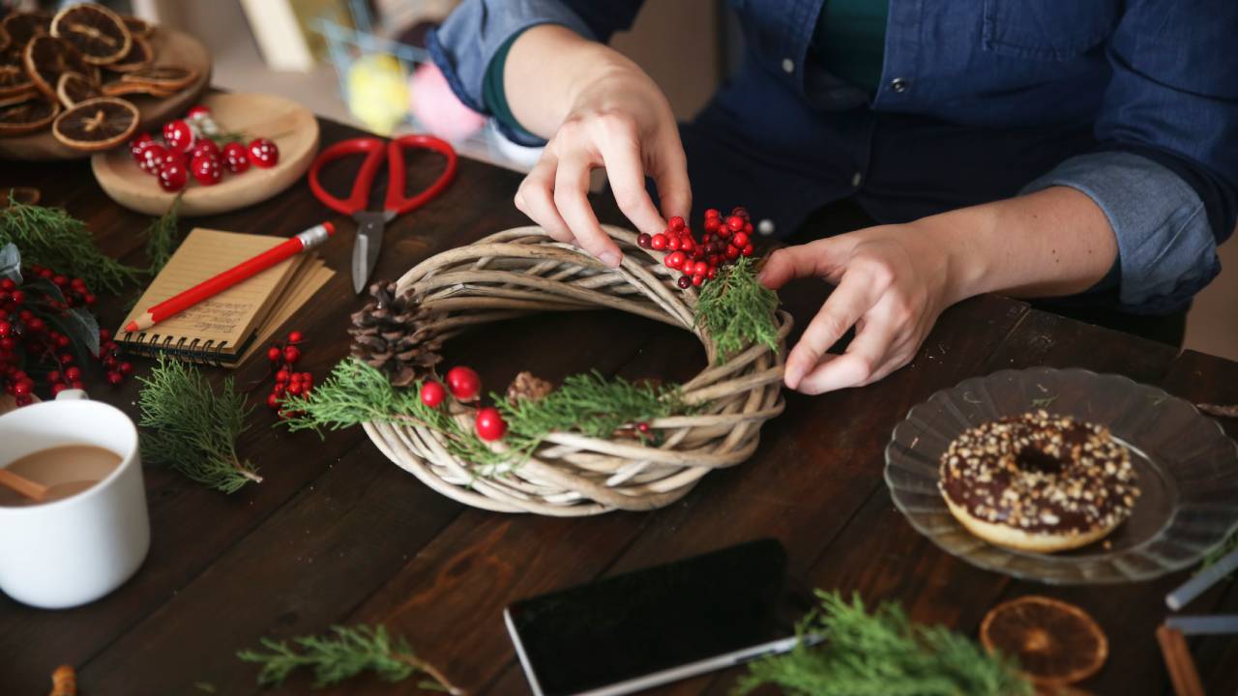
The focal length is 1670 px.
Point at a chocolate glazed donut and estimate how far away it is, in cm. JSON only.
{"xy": [1039, 483], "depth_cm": 82.6}
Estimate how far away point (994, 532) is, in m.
0.823
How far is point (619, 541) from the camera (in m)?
0.856
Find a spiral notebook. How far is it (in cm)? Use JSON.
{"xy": [225, 309], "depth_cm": 101.8}
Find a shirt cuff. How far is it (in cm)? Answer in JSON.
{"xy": [1145, 228], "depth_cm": 103.2}
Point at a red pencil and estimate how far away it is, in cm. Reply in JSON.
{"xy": [232, 277], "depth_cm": 103.7}
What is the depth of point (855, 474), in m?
0.880
